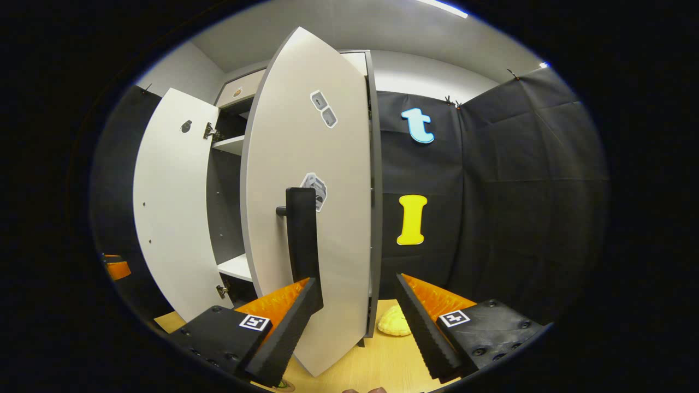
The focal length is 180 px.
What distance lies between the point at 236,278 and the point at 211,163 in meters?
0.476

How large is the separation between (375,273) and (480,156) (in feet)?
3.048

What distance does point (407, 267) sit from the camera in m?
0.940

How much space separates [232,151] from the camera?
504 millimetres

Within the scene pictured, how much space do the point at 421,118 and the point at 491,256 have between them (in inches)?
39.36

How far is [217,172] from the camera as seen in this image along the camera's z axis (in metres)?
0.454

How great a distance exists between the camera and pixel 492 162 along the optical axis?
685 mm

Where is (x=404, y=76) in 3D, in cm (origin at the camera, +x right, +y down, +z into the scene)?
(41.0, -106.0, 95.5)

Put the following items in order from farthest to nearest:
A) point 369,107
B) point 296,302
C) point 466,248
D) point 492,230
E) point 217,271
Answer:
point 466,248, point 492,230, point 217,271, point 369,107, point 296,302

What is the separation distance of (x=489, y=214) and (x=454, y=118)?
730 millimetres

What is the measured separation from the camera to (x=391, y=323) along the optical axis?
520mm

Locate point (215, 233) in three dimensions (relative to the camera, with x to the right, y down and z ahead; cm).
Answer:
(-44.3, 12.1, 44.0)

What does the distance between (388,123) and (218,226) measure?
1.010 metres

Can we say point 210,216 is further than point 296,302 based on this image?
Yes

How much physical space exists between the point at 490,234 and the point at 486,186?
0.964 ft

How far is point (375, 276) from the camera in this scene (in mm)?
334

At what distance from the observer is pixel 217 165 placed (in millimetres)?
449

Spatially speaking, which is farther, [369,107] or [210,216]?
[210,216]

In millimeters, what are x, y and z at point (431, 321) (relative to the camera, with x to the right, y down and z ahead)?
(43, 73, 64)

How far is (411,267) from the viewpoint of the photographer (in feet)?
3.082

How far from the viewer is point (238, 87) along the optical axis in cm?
37.7

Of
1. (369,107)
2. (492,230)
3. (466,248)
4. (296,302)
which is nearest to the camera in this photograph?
(296,302)

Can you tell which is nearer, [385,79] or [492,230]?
[492,230]
